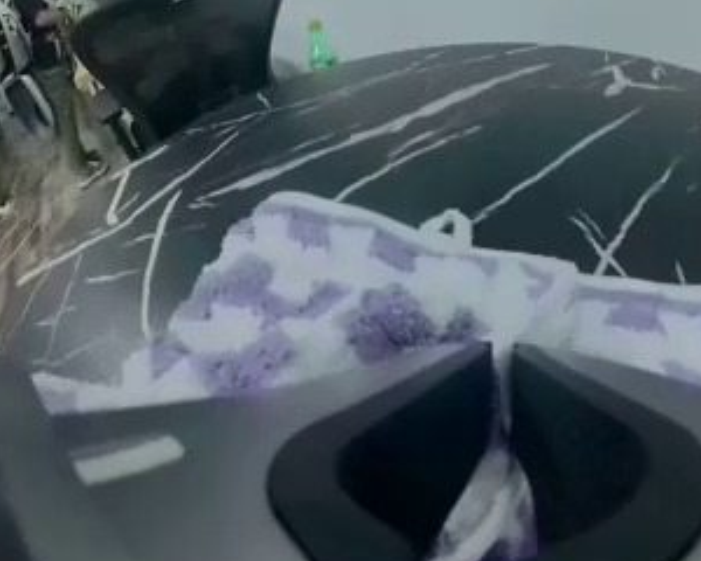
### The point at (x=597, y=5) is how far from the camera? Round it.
Roughly 41 cm.

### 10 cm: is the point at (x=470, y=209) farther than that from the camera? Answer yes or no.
Yes

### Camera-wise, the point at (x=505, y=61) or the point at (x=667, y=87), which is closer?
The point at (x=667, y=87) is nearer the lens.

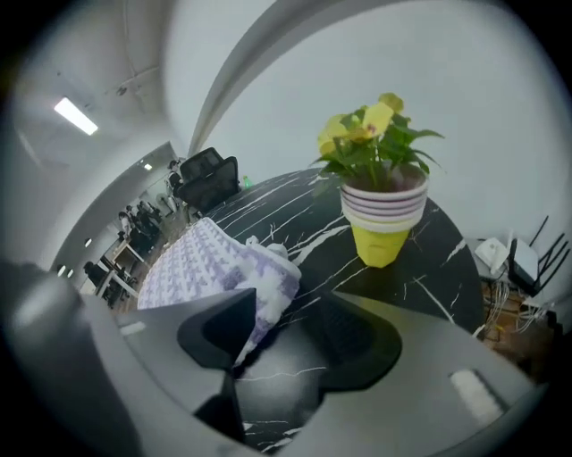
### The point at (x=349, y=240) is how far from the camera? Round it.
Roughly 20 cm.

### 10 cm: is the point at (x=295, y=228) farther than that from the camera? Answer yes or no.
Yes

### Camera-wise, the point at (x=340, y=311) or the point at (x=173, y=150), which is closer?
The point at (x=340, y=311) is nearer the lens.

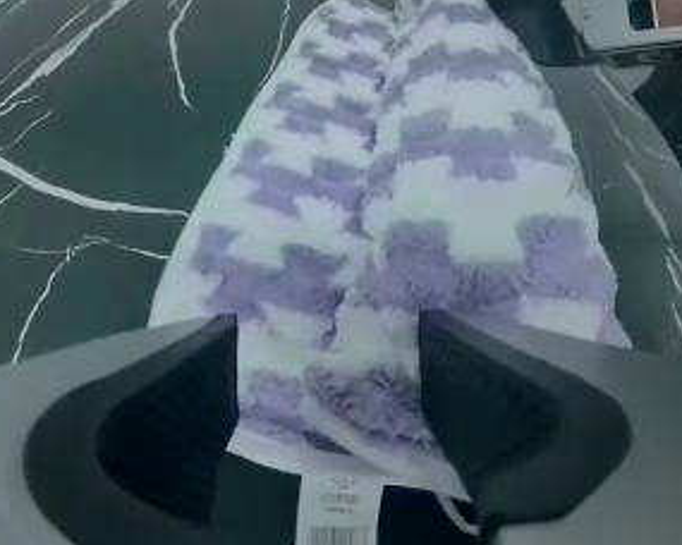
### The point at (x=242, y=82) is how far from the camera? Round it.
Roughly 21 cm.

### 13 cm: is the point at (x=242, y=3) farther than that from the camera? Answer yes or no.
Yes

